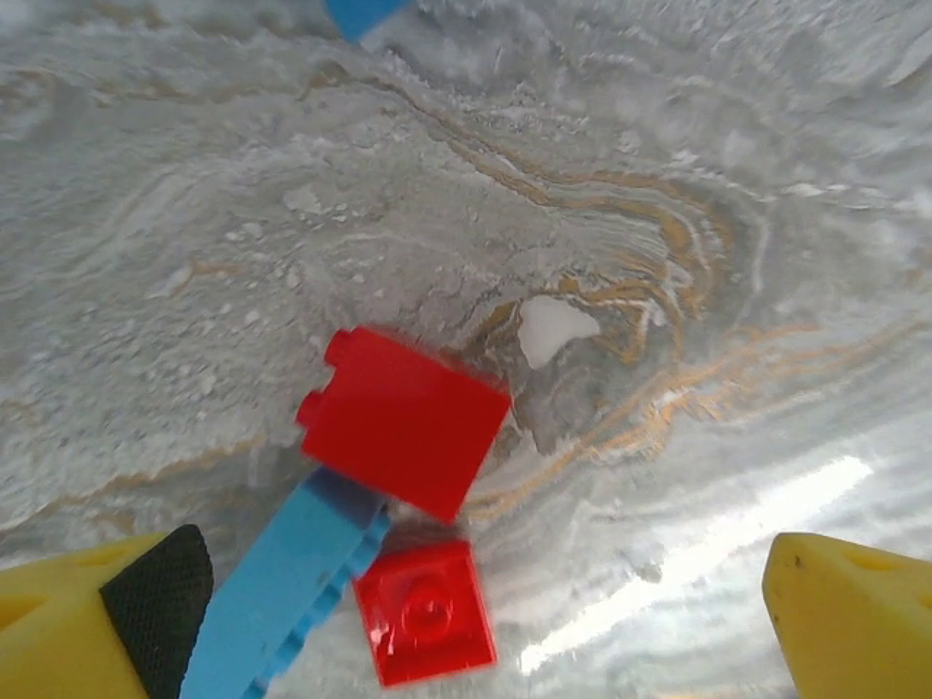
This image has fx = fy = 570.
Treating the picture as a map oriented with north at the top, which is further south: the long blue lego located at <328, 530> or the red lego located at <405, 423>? the long blue lego
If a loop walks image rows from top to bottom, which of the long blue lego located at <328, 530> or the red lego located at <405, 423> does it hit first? the red lego
